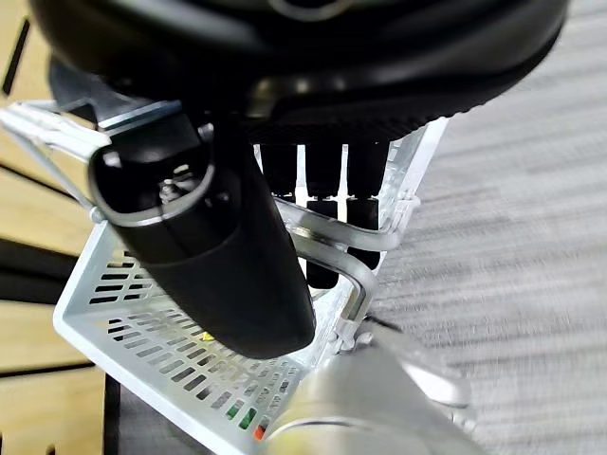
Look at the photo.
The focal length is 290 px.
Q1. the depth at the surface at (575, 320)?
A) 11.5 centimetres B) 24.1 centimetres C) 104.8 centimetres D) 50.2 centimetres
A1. D

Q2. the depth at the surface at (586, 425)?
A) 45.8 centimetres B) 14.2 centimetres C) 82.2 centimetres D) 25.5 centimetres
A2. A

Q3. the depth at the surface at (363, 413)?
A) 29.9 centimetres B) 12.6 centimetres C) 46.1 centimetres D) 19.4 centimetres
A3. B

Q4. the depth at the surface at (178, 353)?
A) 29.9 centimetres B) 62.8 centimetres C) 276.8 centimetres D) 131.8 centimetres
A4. A

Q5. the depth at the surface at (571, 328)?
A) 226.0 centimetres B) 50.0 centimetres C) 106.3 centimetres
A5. B

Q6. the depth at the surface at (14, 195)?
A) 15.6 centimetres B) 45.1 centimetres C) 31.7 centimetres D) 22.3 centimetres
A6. B

